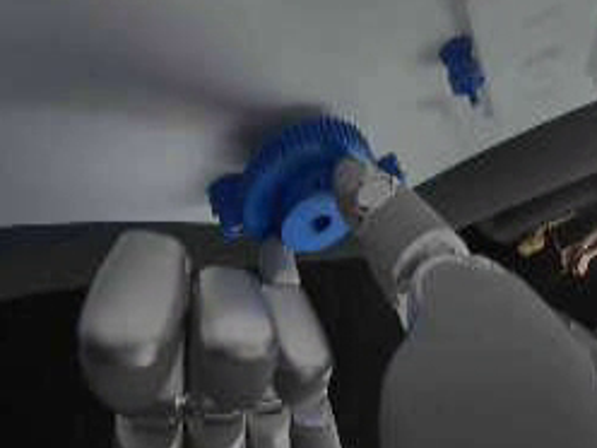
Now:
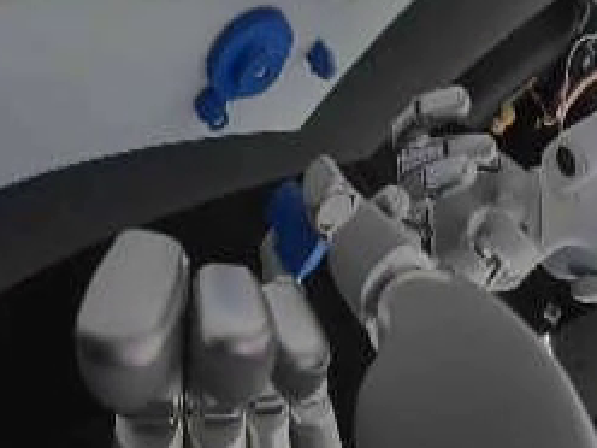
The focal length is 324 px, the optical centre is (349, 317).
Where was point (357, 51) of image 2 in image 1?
[424, 175]
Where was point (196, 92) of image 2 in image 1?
[214, 176]
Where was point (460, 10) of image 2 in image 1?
[540, 158]
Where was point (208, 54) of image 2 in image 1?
[240, 135]
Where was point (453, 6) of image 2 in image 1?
[536, 152]
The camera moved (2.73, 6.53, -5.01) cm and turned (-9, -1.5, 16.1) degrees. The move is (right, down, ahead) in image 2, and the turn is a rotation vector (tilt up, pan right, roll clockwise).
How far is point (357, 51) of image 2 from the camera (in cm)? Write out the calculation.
In image 1: (424, 175)
Lens distortion: too large to triangulate
Depth by eye ≈ 27.7 cm
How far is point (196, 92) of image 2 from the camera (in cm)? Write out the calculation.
In image 1: (214, 176)
Lens distortion: too large to triangulate
Depth by eye ≈ 18.5 cm
